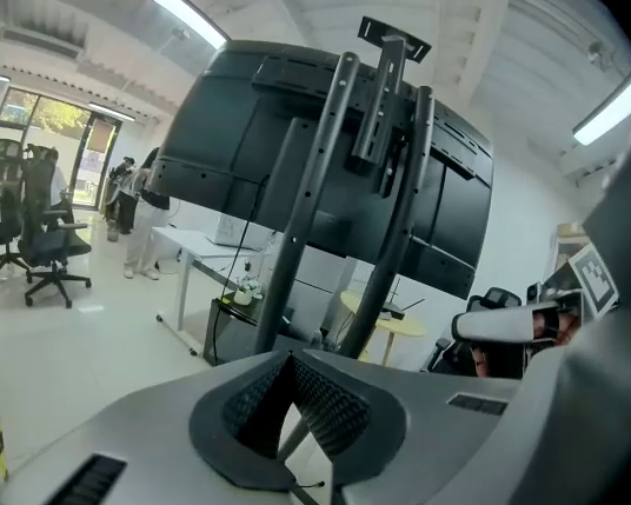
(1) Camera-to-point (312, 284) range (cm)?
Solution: Its depth is about 127.0 centimetres.
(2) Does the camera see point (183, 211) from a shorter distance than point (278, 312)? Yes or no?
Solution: no
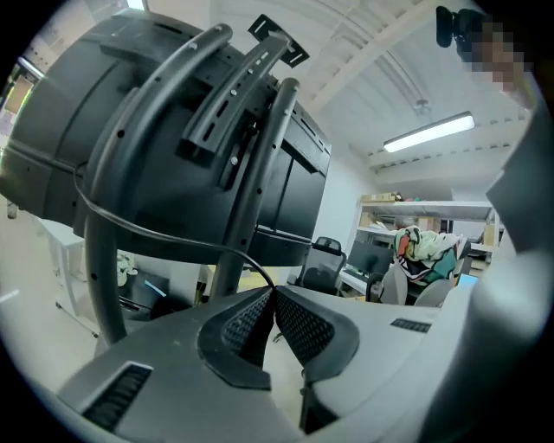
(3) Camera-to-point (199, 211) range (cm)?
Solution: Its depth is about 24.9 centimetres.
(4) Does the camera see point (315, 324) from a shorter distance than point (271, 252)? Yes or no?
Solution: yes
